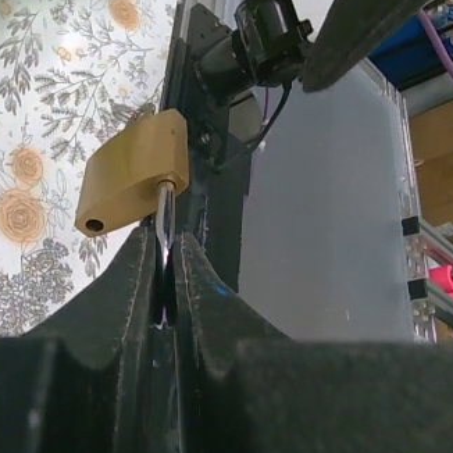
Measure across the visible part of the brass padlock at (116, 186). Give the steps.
True span ≈ 4.1 cm
Endpoints: (77, 215), (187, 135)
Span in the image = sqrt((187 - 77)^2 + (215 - 135)^2) = 136 px
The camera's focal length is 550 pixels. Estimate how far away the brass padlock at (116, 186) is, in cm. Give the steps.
Depth = focal length * true span / span in the image = 550 * 4.1 / 136 = 16.6 cm
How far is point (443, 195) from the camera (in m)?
2.188
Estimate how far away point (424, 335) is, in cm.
80.6
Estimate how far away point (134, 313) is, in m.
0.092
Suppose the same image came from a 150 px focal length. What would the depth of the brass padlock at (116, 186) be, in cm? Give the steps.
Depth = focal length * true span / span in the image = 150 * 4.1 / 136 = 4.5 cm
